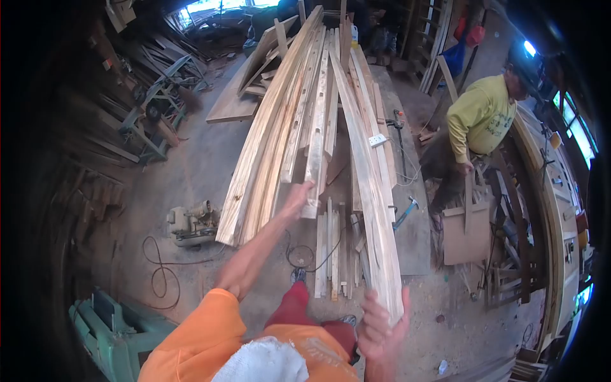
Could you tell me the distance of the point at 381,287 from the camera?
27.5 centimetres

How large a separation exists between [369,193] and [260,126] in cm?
58.9

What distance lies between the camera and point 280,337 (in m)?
0.428

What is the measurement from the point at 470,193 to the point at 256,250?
1299 millimetres

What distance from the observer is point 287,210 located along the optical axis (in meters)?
0.477

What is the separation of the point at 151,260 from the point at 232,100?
191.9 cm

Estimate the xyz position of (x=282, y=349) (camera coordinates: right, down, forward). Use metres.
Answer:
(-0.029, 0.178, 0.189)

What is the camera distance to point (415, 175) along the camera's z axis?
128.3cm

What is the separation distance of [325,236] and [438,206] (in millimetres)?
1041

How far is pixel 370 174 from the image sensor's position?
416 millimetres

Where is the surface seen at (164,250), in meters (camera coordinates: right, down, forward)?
(-1.522, 0.513, 1.662)

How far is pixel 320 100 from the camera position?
79.9 cm

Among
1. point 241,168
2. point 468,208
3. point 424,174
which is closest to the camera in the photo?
point 241,168

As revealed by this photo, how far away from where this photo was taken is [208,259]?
1.603 meters

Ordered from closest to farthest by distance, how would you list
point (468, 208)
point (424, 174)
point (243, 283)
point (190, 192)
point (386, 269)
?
point (386, 269), point (243, 283), point (468, 208), point (424, 174), point (190, 192)

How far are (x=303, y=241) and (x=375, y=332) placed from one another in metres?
1.370

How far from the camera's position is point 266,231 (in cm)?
44.2

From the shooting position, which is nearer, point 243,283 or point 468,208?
point 243,283

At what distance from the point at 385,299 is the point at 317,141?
1.789ft

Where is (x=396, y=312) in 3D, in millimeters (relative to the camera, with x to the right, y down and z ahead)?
(142, 171, 246)

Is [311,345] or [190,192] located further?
[190,192]

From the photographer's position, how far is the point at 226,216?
0.651 m

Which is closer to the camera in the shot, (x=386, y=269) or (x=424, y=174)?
(x=386, y=269)
